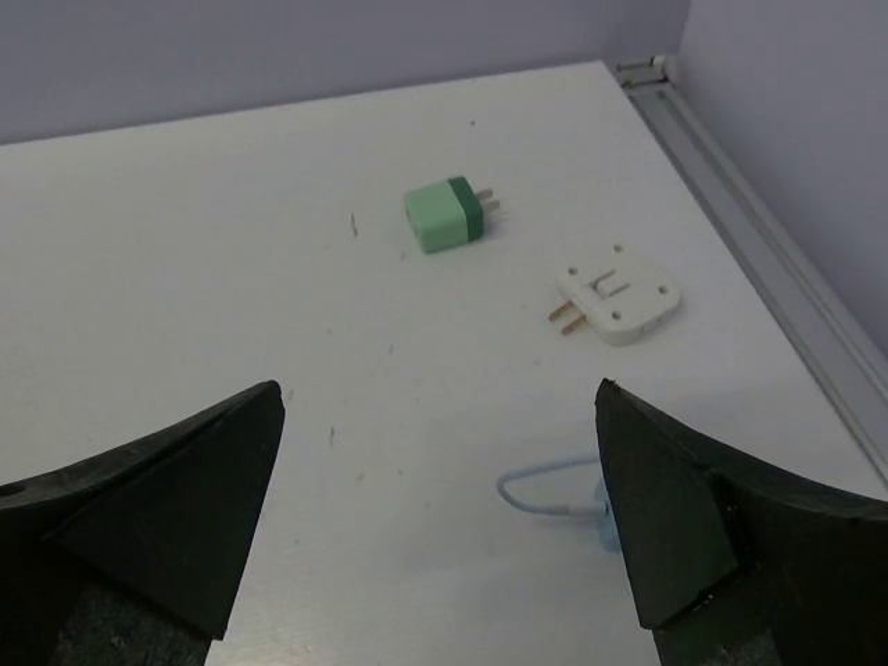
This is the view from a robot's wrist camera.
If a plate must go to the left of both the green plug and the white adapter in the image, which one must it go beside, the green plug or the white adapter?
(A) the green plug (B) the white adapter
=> A
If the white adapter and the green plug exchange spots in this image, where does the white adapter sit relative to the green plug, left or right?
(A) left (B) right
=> A
